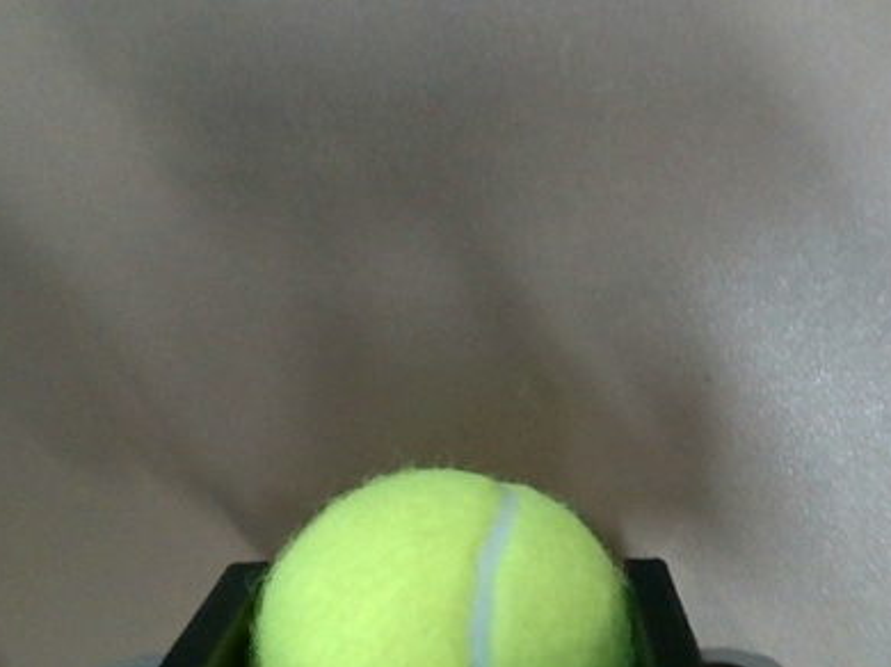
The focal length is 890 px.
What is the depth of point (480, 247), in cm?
16.4
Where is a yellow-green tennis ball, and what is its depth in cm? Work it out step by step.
Position in the image: (442, 643)
Edges: (254, 654), (631, 654)
Apparent size = 631 - 254 = 377 px
Actual size ≈ 5.2 cm
Distance = focal length * actual size / apparent size = 890 * 5.2 / 377 = 12.3 cm
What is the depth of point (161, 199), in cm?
17.2
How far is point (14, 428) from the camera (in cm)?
18.1
